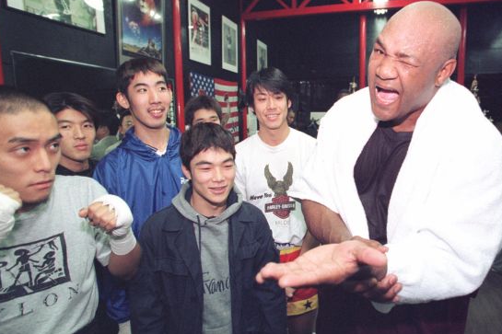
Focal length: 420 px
real distance the blue nylon jacket at pixel (x=139, y=193) to the white hand wrap at pixel (x=122, y=225) (mm): 354
Distance (the spot at pixel (x=29, y=152), the spot at pixel (x=109, y=167)) (mm): 407
depth excess of the blue nylon jacket at pixel (x=139, y=193) over the white hand wrap at pixel (x=122, y=225) (mm): 346
nearer the camera, the spot at pixel (x=29, y=152) or the spot at pixel (x=175, y=293): spot at pixel (x=29, y=152)
measured depth of the spot at pixel (x=37, y=211) (mm): 965
the spot at pixel (x=175, y=293) to the spot at pixel (x=37, y=211) straight line (mm): 409
the spot at pixel (x=109, y=167) z-depth (mm): 1313
